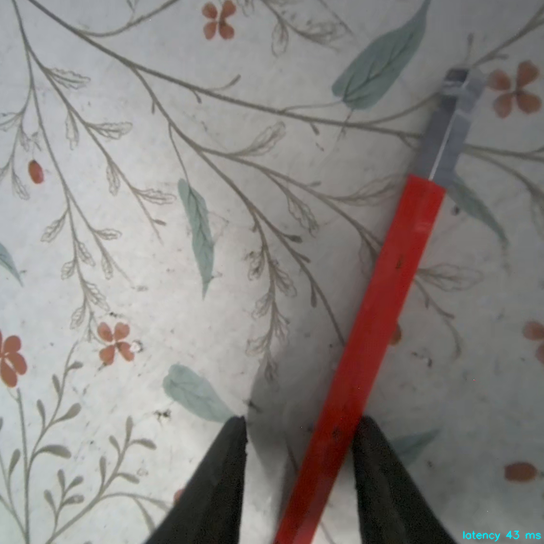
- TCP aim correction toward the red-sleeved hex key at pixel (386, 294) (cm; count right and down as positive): (2.4, -3.7)
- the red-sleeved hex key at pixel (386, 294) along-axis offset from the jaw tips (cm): 1.3
